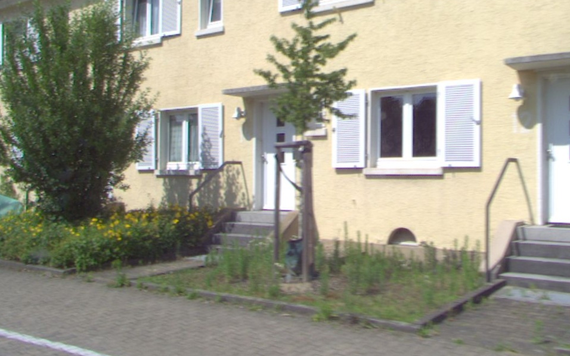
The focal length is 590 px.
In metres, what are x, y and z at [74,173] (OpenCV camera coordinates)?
(-3.71, -0.08, 10.76)

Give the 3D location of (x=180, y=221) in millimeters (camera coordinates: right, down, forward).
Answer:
(-1865, 751, 10808)

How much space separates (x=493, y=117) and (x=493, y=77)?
1.91ft

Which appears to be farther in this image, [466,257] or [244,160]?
[244,160]

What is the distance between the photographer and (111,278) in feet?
28.0

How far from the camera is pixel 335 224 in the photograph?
1065cm

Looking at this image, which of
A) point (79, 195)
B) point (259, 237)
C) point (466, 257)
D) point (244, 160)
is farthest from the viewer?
point (244, 160)

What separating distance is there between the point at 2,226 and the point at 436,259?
7495mm

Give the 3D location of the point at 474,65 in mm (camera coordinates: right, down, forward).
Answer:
(2987, -1704, 8990)

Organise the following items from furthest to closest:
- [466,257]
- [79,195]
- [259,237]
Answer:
[79,195]
[259,237]
[466,257]

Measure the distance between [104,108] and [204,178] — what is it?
3.01 meters

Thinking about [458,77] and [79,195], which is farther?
[79,195]

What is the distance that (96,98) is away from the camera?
1090cm

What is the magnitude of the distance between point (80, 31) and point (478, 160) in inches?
320

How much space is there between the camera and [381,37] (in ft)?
33.0

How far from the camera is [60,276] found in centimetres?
871

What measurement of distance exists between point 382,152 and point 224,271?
12.3ft

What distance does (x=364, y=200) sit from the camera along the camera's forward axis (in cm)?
1026

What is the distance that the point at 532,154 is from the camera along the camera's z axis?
845 centimetres

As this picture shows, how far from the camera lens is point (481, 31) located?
29.3 feet

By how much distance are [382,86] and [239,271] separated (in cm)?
409

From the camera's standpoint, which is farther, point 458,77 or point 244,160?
point 244,160

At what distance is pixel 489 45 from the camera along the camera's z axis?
886 centimetres
